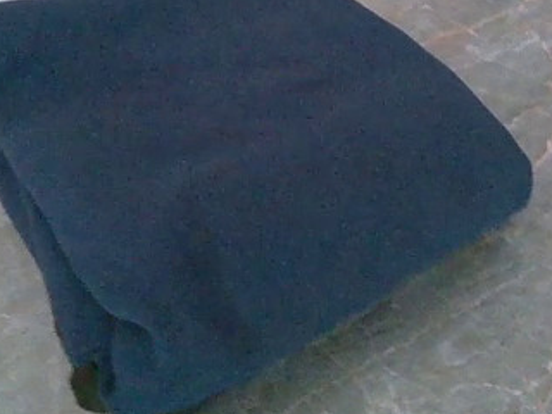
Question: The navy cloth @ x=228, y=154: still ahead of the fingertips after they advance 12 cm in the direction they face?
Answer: yes

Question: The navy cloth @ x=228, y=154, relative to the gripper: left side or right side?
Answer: left

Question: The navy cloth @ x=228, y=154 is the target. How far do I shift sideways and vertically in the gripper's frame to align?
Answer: 1.7 cm left, 5.2 cm down

